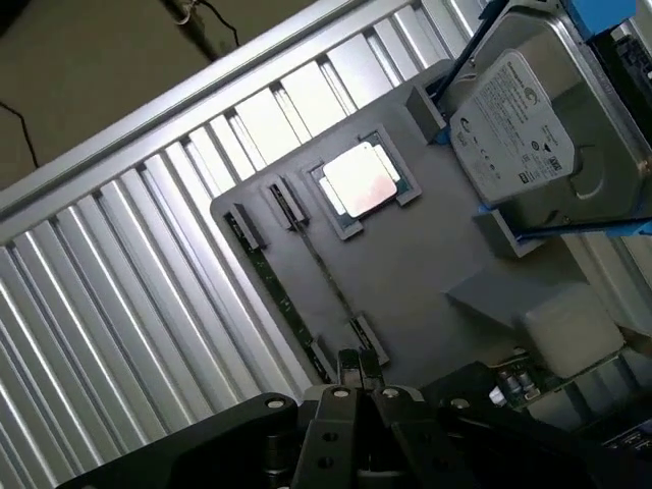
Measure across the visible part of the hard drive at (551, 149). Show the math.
True span ≈ 9.6 cm
Edge pixels: (484, 37), (596, 223)
Span in pixels = √((596 - 484)² + (223 - 37)²) = 217 px
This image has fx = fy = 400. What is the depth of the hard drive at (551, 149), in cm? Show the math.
Depth = focal length × true span / span in pixels = 400 × 9.6 / 217 = 17.7 cm
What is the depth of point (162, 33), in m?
1.147
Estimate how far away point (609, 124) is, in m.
0.140
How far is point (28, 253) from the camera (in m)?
0.308
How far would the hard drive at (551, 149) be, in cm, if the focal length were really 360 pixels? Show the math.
Depth = focal length × true span / span in pixels = 360 × 9.6 / 217 = 15.9 cm
